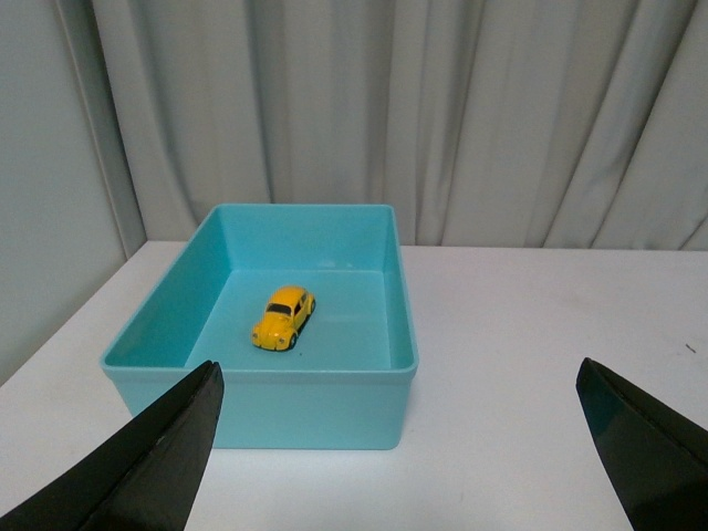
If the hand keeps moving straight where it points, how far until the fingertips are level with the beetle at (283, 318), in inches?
11.9 in
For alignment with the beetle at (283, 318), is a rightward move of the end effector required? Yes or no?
no
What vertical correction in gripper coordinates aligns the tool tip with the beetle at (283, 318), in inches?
8.1 in down
